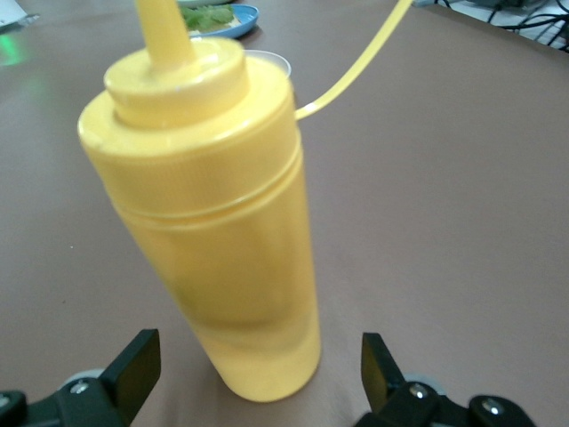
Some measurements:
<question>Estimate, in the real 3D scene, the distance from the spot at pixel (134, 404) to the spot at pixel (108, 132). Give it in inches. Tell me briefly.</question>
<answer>approx 3.9 inches</answer>
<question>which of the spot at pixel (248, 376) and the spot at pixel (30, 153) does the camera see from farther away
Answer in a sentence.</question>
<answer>My answer is the spot at pixel (30, 153).</answer>
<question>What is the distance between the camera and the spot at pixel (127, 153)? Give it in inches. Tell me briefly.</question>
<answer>Close to 3.2 inches.</answer>
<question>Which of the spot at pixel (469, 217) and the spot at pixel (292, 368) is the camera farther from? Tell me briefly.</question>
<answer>The spot at pixel (469, 217).</answer>
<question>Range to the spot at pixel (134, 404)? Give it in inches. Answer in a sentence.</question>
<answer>The depth is 4.9 inches.</answer>
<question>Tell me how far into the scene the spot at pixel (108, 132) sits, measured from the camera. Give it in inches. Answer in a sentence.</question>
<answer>It's 3.3 inches away.</answer>
